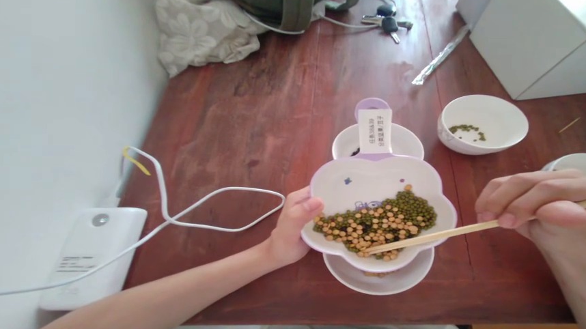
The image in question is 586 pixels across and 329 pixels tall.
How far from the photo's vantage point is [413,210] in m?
0.199

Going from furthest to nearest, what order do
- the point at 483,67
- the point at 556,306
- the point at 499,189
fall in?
the point at 483,67
the point at 556,306
the point at 499,189

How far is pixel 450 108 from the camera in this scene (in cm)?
28.1

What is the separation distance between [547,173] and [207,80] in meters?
0.517

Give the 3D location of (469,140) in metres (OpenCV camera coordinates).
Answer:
(0.274, -0.054, 0.298)

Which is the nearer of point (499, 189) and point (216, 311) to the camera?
point (499, 189)

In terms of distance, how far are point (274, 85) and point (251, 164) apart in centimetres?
20.5

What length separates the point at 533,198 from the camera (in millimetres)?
111

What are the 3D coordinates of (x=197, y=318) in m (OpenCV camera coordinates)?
(-0.113, 0.241, 0.257)

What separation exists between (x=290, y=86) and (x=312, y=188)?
0.317 meters

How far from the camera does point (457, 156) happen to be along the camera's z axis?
0.295 meters

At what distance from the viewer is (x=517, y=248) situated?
0.203 m

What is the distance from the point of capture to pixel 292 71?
45.0 centimetres

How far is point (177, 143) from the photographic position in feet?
1.331

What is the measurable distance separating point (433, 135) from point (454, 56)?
245mm

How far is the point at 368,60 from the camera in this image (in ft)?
1.431

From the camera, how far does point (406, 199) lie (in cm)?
20.2

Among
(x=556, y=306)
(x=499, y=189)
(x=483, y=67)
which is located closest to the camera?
(x=499, y=189)

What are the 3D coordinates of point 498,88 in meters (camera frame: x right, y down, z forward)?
(0.371, -0.189, 0.350)

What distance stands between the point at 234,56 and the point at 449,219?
0.506m

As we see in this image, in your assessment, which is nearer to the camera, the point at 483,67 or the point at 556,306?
the point at 556,306

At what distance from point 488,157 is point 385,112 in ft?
0.807

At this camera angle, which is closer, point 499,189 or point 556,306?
point 499,189
